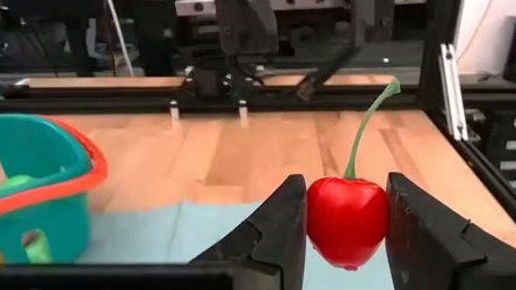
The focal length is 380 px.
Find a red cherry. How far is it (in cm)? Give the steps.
Position in the image: (346, 201)
Endpoints: (347, 179), (347, 269)
Size in pixels = 269 − 179 = 90 px
Real size ≈ 2.4 cm
Distance from the camera = focal length × real size / size in pixels = 380 × 2.4 / 90 = 10.1 cm
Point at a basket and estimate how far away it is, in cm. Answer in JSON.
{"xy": [38, 149], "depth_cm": 35.7}
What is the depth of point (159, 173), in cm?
44.8
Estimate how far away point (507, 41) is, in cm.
298.6
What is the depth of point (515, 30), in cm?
297.2
